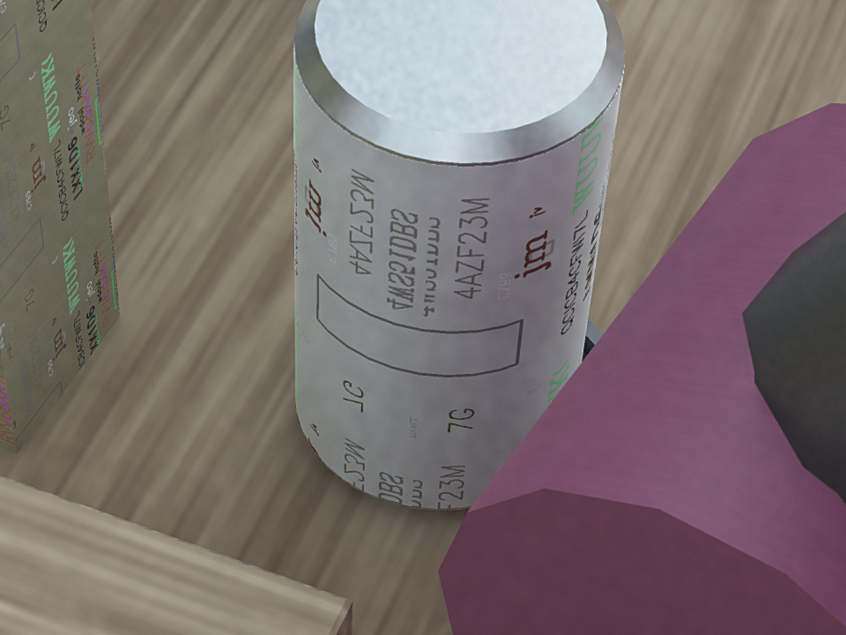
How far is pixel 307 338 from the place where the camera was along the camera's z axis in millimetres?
514

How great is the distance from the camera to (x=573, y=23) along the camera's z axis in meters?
0.465

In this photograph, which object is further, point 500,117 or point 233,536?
point 233,536

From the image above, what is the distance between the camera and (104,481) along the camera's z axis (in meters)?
0.538

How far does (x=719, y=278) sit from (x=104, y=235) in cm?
19.2

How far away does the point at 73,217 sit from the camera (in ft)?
1.714

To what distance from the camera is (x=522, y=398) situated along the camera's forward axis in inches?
19.99

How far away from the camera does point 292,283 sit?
0.579m

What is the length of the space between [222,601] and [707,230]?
13.6 cm

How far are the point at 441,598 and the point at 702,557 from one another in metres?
0.171

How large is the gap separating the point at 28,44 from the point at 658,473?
7.02 inches

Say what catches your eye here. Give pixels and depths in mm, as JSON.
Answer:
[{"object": "can", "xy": [444, 229], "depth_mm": 459}]

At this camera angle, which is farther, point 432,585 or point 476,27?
point 432,585

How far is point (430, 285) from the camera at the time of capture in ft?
1.549

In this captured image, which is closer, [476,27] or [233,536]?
[476,27]

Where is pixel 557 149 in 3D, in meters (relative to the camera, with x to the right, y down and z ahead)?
(0.026, -0.032, 0.450)

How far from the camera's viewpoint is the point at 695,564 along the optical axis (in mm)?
359

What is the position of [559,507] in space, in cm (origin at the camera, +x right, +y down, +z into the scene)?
(2.2, 3.0, 37.0)
